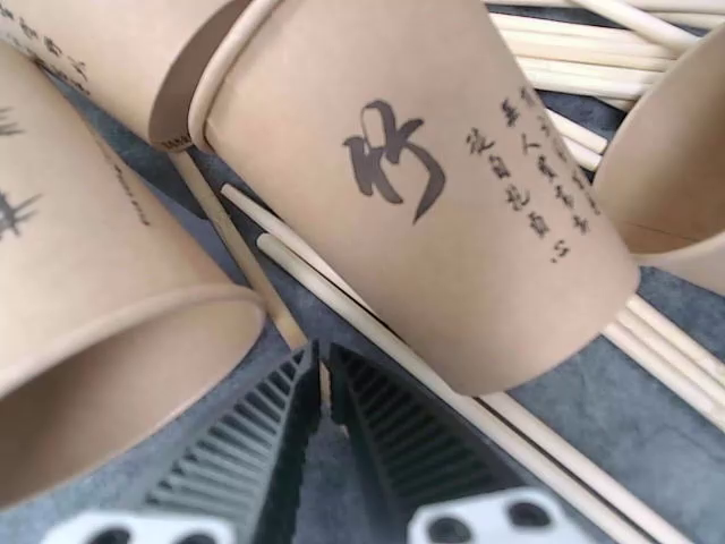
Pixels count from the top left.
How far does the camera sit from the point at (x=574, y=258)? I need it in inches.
3.8 inches
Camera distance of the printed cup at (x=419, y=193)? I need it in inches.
3.5 inches
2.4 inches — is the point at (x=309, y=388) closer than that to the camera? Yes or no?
no
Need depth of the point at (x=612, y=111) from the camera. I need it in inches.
6.3 inches
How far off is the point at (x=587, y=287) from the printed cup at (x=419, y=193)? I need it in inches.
1.4 inches
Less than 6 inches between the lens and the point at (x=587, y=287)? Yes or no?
yes
